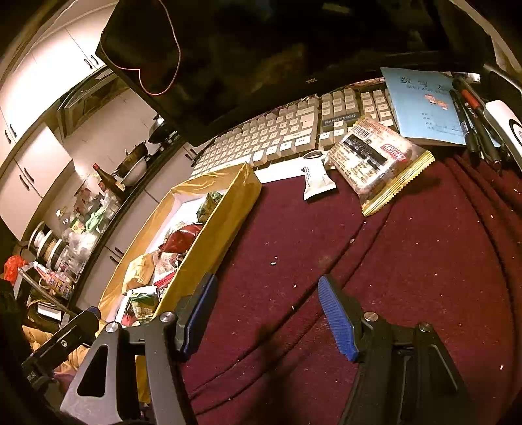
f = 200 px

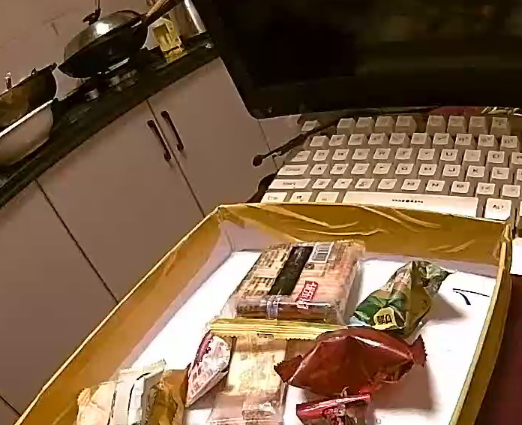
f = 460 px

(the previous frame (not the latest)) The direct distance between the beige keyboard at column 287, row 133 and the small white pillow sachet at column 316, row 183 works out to 11.7 centimetres.
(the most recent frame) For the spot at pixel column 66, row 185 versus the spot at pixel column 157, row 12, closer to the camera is the spot at pixel column 66, row 185.
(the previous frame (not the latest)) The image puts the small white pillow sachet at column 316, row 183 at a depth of 19.0 centimetres.
